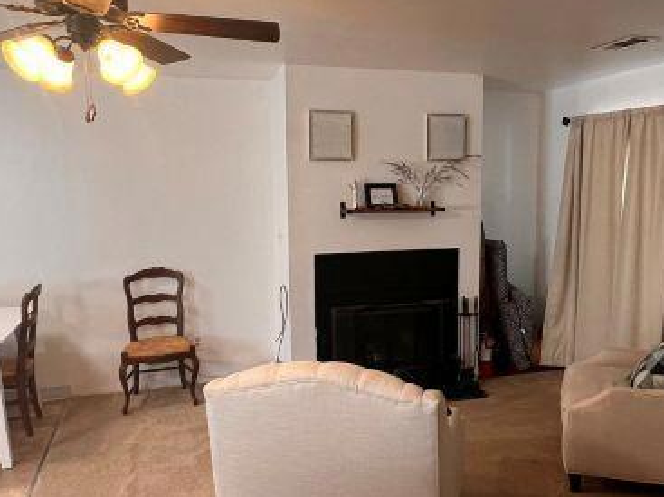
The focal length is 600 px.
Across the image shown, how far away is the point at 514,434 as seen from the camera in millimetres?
3689

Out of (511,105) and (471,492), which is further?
(511,105)

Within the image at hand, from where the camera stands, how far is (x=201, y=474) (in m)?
3.41

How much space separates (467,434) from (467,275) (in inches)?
51.7

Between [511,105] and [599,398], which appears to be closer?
[599,398]

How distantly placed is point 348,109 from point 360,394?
2.66 m

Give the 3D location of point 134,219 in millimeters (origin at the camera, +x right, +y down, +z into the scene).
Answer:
(-1487, -226, 4768)

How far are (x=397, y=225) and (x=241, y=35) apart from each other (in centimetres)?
252

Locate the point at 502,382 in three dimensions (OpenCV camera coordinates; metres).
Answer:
(1.39, 1.08, 4.70)

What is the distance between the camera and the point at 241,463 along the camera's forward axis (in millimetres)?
2288

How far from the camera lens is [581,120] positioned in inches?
181

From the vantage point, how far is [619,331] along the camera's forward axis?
13.9 feet

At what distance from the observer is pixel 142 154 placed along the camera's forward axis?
15.5 feet

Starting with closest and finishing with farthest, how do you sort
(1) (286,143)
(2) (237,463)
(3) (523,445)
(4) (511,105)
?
(2) (237,463), (3) (523,445), (1) (286,143), (4) (511,105)

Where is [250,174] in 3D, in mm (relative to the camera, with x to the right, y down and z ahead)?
(-629, -596, 4853)

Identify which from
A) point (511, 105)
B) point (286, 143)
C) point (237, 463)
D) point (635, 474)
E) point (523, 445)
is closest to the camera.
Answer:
point (237, 463)

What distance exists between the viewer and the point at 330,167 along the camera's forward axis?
169 inches

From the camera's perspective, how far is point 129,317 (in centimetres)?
468

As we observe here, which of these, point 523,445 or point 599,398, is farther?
point 523,445

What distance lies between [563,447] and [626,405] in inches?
15.6

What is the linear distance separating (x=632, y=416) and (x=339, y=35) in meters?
2.52

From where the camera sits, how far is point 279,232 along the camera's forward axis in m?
4.69

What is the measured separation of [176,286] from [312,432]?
9.71 feet
